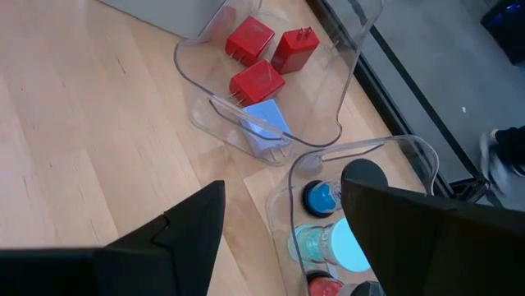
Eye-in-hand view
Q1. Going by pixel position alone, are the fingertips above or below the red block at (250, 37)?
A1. Below.

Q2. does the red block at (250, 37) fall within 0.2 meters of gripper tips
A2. Nope.

